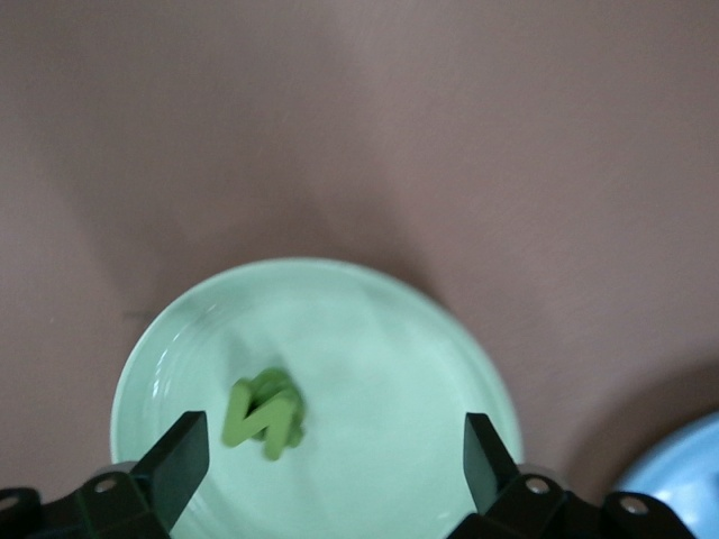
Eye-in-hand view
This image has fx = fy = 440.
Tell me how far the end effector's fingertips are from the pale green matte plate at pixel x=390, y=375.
about 2.4 in
